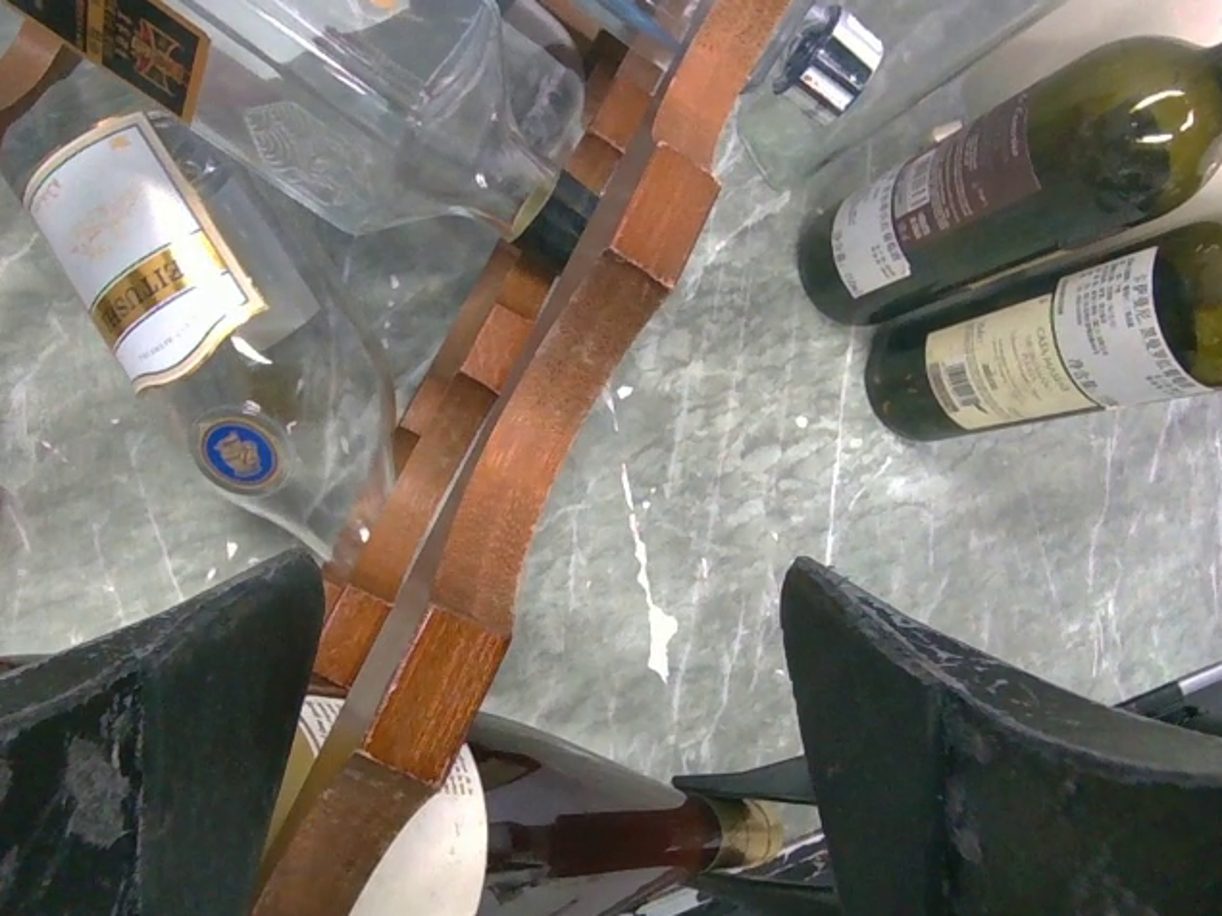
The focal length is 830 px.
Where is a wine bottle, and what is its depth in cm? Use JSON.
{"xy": [1092, 152], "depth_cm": 32.1}
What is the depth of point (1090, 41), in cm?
39.8
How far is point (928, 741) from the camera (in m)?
0.085
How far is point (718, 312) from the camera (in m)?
0.467
